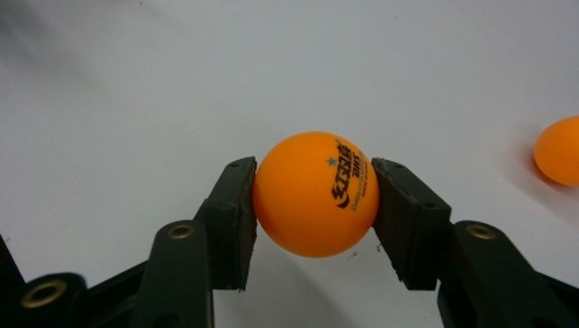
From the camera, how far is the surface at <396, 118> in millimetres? 199
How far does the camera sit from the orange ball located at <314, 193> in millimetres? 66
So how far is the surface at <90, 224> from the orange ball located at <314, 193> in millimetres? 137
